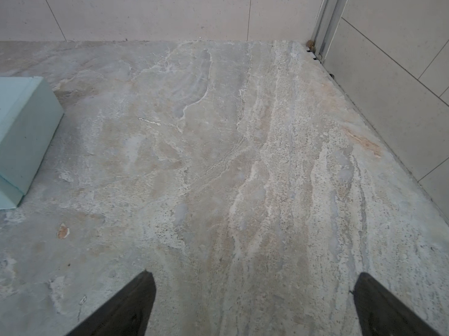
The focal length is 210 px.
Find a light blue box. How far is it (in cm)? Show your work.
Location: (14, 110)
Endpoints: (15, 77), (15, 207)
Span in pixels = 207 - 77 = 130 px
Actual span ~ 11.3 cm
Distance = focal length * actual span / span in pixels = 210 * 11.3 / 130 = 18.3 cm
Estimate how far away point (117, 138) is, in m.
0.221
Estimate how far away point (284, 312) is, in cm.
14.8
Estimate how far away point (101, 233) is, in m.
0.165
